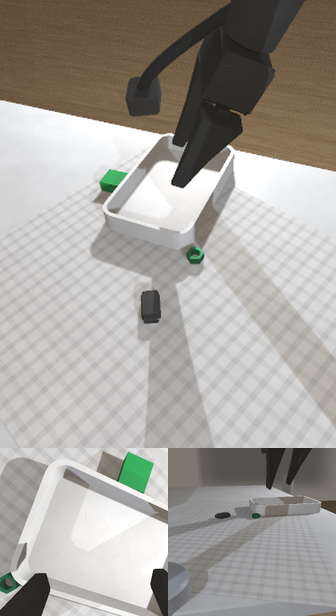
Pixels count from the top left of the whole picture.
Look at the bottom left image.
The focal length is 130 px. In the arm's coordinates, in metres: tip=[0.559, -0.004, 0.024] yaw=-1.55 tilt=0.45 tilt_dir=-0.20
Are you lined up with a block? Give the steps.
Block: pixel (135, 472)
Where the gripper would land: (93, 559)
Offset right in the image ~ 0.049 m
Offset up in the image ~ 0.100 m
Image right, in the arm's axes = (cos(yaw), sin(yaw)) = (cos(-1.55), sin(-1.55)) = (0.021, -1.000)
Image up, in the arm's axes = (-sin(yaw), cos(yaw)) = (1.000, 0.021)
Move = offset right * image right + offset up * image up = 0.049 * (0.021, -1.000) + 0.100 * (1.000, 0.021) = (0.101, -0.047) m
Goal = tip + move = (0.559, -0.004) + (0.101, -0.047) = (0.660, -0.051) m
Distance to move = sqrt(0.101**2 + (-0.047)**2) = 0.111 m
Lined up (within 0.02 m)? 0.111 >= 0.02, so no
